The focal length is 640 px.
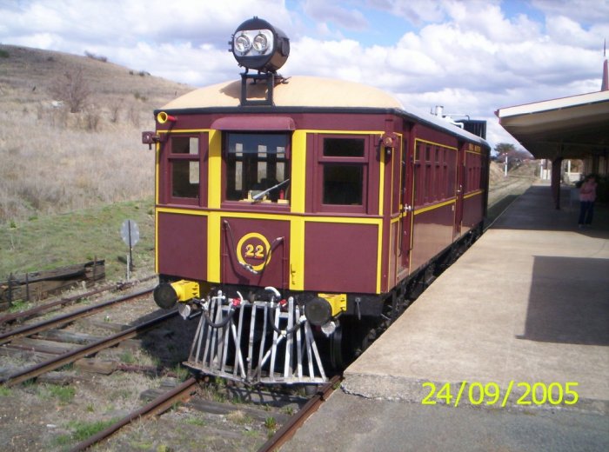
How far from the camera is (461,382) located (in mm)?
5465

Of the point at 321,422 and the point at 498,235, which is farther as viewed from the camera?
the point at 498,235

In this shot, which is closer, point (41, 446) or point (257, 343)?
point (41, 446)

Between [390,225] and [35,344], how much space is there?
509 centimetres

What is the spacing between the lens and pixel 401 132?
6711 mm

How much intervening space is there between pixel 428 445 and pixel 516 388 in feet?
3.97

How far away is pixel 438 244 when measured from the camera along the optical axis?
33.0 feet

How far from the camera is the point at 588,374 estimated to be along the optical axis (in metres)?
5.75

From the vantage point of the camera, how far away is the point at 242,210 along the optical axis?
261 inches

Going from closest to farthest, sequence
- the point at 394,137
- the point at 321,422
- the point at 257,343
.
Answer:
the point at 321,422, the point at 394,137, the point at 257,343

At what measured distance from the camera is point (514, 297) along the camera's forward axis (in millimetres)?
8883

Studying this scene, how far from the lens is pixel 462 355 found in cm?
629

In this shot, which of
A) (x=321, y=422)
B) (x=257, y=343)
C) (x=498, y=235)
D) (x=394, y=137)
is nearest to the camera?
(x=321, y=422)

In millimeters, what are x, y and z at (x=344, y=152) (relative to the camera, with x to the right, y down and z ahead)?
(395, -734, 6375)

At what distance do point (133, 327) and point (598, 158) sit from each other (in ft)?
100

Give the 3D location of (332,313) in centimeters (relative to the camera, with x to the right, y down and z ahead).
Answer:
(28, 85, 621)

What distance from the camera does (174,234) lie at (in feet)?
23.3

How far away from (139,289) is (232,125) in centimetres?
656

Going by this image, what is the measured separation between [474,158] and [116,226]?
31.2ft

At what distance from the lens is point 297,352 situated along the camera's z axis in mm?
6664

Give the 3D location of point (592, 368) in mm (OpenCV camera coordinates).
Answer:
(2665, 1322, 5898)

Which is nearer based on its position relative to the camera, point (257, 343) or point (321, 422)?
point (321, 422)

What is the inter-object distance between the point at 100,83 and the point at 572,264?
191ft
